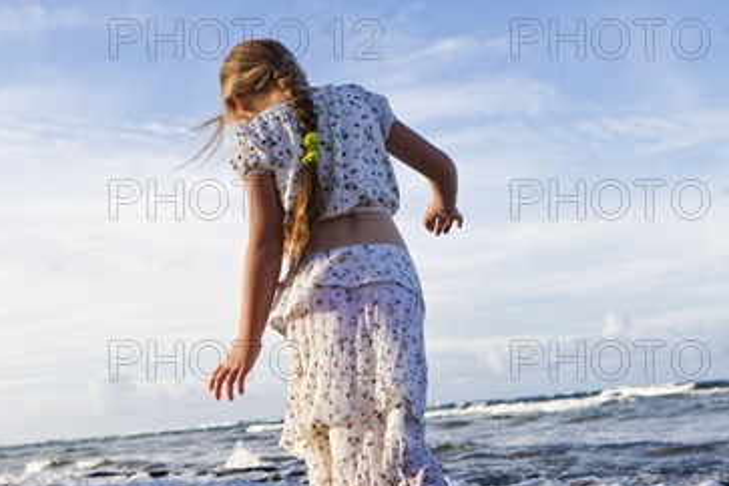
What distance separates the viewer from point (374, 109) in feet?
12.1

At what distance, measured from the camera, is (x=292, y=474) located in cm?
1072

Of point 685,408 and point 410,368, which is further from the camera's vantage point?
point 685,408

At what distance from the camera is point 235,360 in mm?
3332

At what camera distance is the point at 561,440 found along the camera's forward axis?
1326 centimetres

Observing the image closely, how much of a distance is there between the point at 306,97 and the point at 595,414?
17571 millimetres

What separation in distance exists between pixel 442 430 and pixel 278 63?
16.8 meters

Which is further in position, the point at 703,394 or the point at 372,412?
the point at 703,394

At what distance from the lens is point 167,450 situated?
2194 centimetres

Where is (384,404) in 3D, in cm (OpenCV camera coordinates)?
(6, 51, 336)

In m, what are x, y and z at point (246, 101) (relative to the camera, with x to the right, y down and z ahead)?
(-0.41, -0.49, 3.64)

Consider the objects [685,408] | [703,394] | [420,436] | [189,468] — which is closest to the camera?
[420,436]

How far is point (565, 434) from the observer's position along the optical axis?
14.6 meters

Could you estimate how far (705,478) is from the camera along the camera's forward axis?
767 cm

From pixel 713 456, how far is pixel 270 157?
733 cm

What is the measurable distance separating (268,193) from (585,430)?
12.6 m

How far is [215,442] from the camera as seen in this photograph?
79.2ft

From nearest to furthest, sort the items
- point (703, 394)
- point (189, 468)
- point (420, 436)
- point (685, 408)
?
point (420, 436) < point (189, 468) < point (685, 408) < point (703, 394)

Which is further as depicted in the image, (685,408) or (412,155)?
(685,408)

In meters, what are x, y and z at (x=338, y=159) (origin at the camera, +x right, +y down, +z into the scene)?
(-0.09, -0.27, 3.49)

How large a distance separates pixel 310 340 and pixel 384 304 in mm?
284

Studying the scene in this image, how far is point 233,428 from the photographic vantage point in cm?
3887

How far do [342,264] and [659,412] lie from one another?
16.8m
